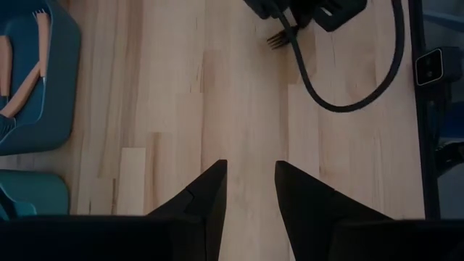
1. how far ahead of the gripper tips is the fork at x=279, y=40 along its axis
Answer in inches.
~12.7 inches
2. What's the lateral misalignment of the fork at x=279, y=40 relative to the jaws, in inches?
2.6 inches right
3. How much up-down offset separates the fork at x=279, y=40 from the TCP's approach line in the tool frame, in inches?
2.7 inches up
